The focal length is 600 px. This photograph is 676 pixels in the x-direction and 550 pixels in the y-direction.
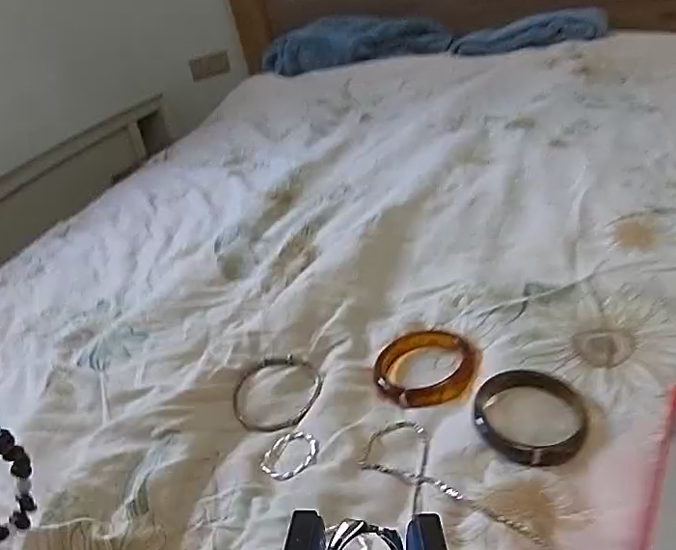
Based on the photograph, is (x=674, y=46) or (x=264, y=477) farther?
(x=674, y=46)

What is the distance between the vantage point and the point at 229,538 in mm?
331

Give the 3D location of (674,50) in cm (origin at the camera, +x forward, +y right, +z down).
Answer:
(117.2, 76.9, -56.3)

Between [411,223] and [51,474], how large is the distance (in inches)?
17.28

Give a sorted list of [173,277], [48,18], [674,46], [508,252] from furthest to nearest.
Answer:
[48,18] > [674,46] > [173,277] > [508,252]

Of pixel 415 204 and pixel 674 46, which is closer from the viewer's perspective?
pixel 415 204

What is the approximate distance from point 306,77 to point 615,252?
45.92 inches

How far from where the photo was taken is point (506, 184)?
70.9 centimetres

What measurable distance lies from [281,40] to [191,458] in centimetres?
140.9

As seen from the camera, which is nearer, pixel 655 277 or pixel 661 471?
pixel 661 471

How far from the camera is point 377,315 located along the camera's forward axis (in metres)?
0.511

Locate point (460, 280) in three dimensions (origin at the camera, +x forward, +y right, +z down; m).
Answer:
(0.531, 0.110, 0.004)

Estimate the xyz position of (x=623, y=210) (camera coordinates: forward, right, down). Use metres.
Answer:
(0.584, 0.302, -0.078)

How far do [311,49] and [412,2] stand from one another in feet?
1.413

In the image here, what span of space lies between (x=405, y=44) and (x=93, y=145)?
1.120m

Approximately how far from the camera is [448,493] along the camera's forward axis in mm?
323

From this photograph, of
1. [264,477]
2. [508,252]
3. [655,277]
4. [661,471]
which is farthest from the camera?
[508,252]

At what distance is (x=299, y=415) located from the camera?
1.389 feet

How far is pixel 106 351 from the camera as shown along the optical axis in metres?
0.545

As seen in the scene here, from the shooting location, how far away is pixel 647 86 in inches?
42.44

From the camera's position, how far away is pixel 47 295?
79.6 cm

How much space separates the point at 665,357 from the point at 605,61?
3.429ft

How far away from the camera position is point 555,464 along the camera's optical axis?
0.319 meters
